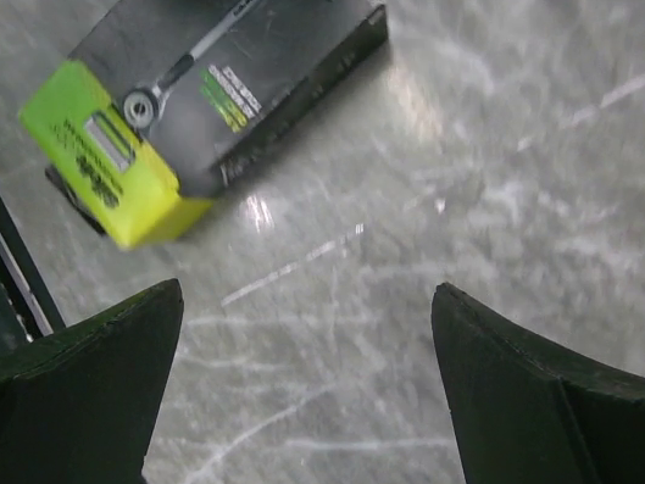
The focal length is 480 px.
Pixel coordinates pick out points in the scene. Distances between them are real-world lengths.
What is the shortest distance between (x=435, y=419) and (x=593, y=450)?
0.240 meters

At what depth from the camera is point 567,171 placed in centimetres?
26.0

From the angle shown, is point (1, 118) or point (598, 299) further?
point (1, 118)

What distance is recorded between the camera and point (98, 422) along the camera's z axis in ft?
0.315

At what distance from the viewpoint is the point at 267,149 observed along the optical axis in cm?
28.0

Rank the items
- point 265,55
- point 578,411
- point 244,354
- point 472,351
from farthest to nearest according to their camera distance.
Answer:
point 244,354 → point 265,55 → point 472,351 → point 578,411

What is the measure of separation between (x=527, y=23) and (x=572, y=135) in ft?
0.216

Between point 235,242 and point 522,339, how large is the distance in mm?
222

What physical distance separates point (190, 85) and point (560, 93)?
7.73 inches

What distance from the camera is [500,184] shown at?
0.875 feet

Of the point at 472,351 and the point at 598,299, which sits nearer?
the point at 472,351

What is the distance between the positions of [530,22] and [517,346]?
8.99 inches

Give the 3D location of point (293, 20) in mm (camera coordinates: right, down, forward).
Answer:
(-14, -107, 229)

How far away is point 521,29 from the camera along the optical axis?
10.14 inches

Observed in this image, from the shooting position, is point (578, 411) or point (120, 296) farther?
point (120, 296)

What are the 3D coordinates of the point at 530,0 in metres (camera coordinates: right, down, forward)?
(0.113, -0.131, 0.255)

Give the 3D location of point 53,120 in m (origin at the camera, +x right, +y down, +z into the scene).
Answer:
(-0.145, -0.066, 0.254)

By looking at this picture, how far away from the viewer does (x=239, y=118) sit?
0.240 metres

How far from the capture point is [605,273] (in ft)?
0.857

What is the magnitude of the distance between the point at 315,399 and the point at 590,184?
20.1cm

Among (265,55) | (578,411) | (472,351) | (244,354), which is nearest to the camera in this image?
(578,411)

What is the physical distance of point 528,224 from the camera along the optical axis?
266mm

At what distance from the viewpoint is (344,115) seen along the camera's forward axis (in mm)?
278
